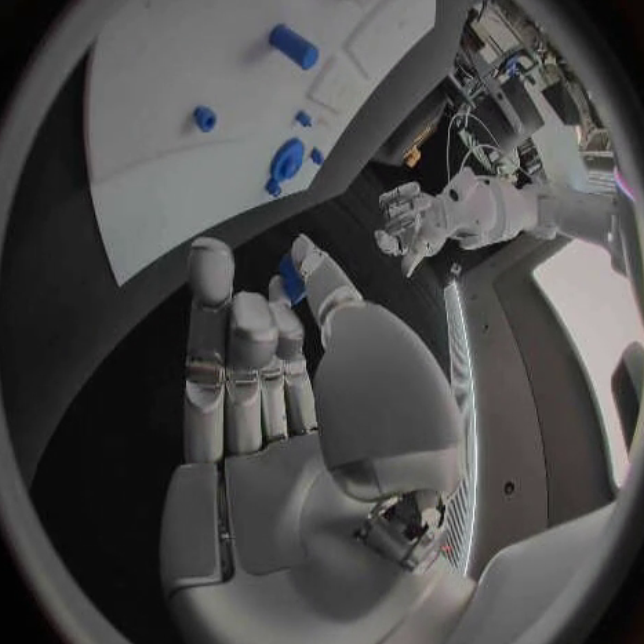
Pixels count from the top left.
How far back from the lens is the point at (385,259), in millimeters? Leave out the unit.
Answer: 1459
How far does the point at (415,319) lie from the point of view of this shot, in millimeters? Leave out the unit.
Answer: 1463
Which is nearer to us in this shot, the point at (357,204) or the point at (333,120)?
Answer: point at (333,120)
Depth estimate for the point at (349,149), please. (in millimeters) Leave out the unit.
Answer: 403
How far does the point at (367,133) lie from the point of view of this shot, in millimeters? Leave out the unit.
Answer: 388
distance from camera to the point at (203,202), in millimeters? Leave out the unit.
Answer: 167
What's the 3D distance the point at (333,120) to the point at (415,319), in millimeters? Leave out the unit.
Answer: 1474
